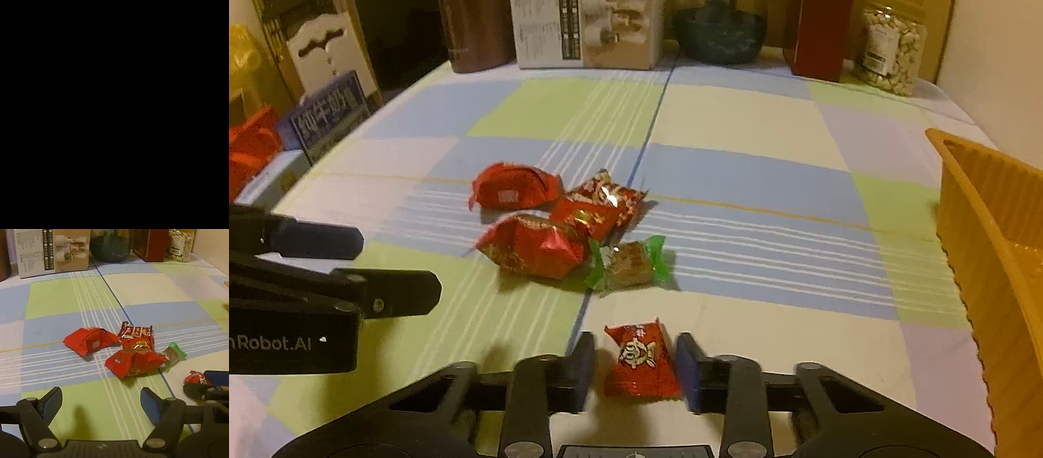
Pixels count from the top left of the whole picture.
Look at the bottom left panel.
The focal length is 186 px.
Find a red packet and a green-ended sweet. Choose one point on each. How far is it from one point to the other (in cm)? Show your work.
Red packet: pixel (90, 342), depth ~ 24.4 cm
Green-ended sweet: pixel (173, 356), depth ~ 23.6 cm
Difference in the image plane ~ 11.2 cm
Depth difference = 24.4 - 23.6 = 0.8 cm
Straight-line distance = sqrt(difference in the image plane**2 + depth difference**2) = sqrt(11.2**2 + 0.8**2) = 11.2 cm
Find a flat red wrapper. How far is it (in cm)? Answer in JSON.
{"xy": [136, 332], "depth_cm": 27.1}
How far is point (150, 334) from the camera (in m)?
0.270
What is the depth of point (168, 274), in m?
0.461
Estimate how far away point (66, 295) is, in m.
0.365
